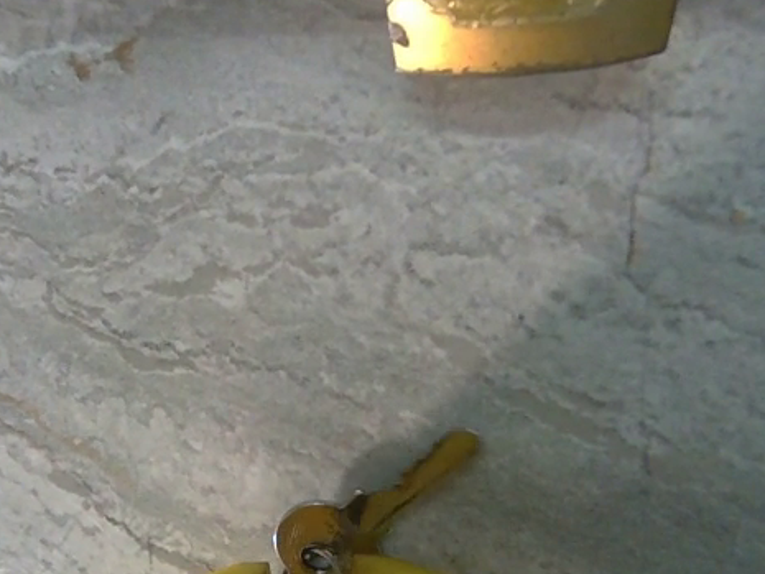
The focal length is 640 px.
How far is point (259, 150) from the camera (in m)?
0.090
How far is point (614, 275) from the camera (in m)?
0.079
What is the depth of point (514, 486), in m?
0.086
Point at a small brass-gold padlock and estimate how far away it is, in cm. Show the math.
Location: (466, 10)
Endpoints: (389, 13), (673, 13)
Apparent span = 673 - 389 = 284 px
Physical span ≈ 2.9 cm
Depth = focal length × physical span / apparent span = 640 × 2.9 / 284 = 6.5 cm
